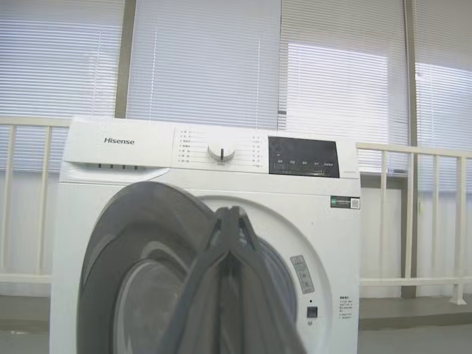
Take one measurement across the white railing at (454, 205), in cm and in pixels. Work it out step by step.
True size ≈ 87.0 cm
Edges: (454, 150), (454, 302)
Apparent size = 302 − 150 = 152 px
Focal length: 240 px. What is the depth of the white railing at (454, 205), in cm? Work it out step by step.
Depth = focal length × true size / apparent size = 240 × 87.0 / 152 = 137.4 cm
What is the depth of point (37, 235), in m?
1.138
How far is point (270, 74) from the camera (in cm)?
143.8
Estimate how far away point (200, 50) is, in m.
1.396
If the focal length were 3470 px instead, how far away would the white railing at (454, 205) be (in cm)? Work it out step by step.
Depth = focal length × true size / apparent size = 3470 × 87.0 / 152 = 1986.1 cm
